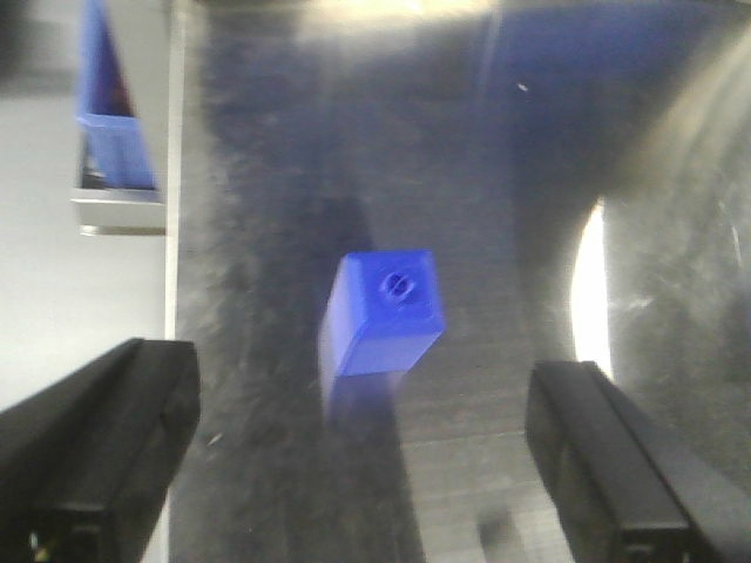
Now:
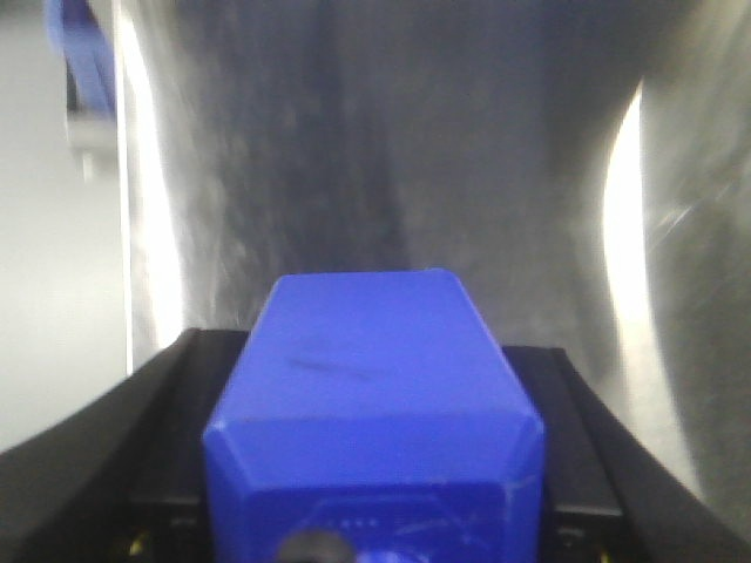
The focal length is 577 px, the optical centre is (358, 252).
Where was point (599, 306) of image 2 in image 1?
hidden
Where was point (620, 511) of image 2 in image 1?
on the gripper
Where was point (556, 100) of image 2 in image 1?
[538, 202]
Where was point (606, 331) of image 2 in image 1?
hidden
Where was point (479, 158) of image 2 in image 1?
[474, 248]
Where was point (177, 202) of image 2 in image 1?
[218, 274]
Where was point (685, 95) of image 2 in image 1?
[646, 203]
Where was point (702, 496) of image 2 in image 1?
hidden
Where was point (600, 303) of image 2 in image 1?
hidden
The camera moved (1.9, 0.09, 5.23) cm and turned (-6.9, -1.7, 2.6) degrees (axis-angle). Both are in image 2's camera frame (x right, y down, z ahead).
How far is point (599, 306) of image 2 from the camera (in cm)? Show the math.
In image 1: hidden, so can't triangulate
Estimated depth: about 29.7 cm
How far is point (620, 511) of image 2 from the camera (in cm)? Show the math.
In image 1: it moves with the camera, so can't triangulate
Estimated depth: about 7.0 cm
